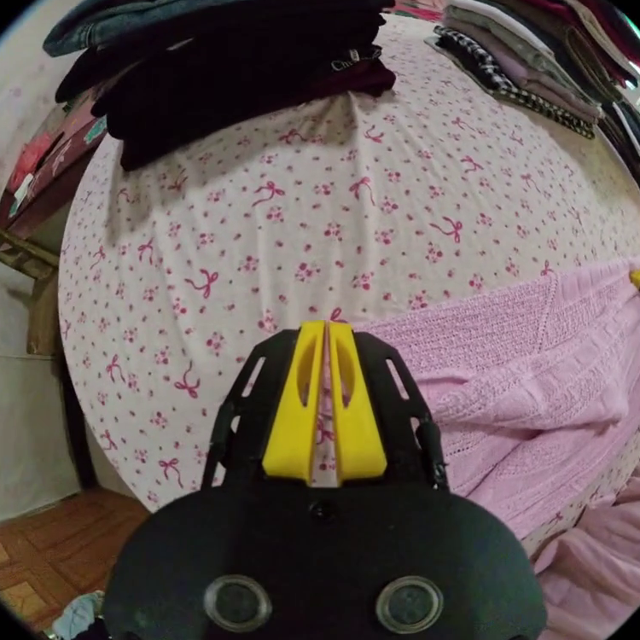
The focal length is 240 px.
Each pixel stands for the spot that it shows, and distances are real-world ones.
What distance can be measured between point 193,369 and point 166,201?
0.712 feet

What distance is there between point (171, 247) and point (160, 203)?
7.9 cm

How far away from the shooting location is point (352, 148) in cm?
24.7

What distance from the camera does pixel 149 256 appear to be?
0.790 feet

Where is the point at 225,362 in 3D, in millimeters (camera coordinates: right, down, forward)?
(-89, 39, 214)

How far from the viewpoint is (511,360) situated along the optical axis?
0.185 metres

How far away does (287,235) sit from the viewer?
0.232 m

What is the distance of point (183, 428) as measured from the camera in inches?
8.10

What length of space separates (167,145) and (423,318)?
16.26 inches

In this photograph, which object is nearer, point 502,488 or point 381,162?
point 502,488

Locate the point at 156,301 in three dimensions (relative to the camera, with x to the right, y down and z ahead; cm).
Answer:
(-18.0, -2.1, 23.0)

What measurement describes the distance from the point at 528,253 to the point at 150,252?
1.478ft

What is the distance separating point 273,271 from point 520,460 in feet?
1.003

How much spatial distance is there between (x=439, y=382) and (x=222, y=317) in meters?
0.211

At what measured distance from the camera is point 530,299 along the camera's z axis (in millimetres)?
192

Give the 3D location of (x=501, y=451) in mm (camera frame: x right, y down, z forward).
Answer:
(180, 130, 175)

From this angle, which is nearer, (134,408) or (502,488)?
(502,488)

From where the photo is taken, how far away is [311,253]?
8.92 inches

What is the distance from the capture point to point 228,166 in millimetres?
255

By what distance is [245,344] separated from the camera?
216 millimetres
